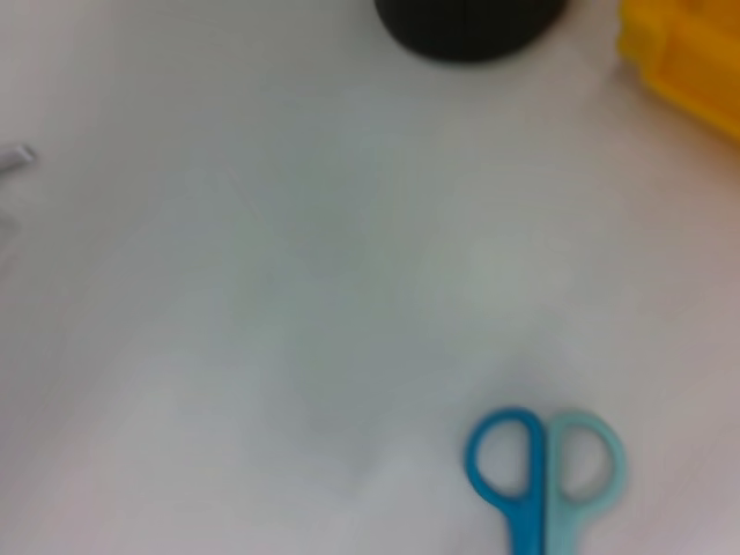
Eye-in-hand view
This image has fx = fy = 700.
From the viewpoint of this photo, the surface at (71, 60) is twenty-eight centimetres away.
From the viewpoint of this photo, the surface at (439, 147) is twenty-six centimetres away.
From the viewpoint of this photo, the surface at (716, 263) is twenty-four centimetres away.
From the viewpoint of this photo, the surface at (286, 518) is twenty-five centimetres away.
From the viewpoint of this photo, the surface at (550, 154) is twenty-six centimetres away.
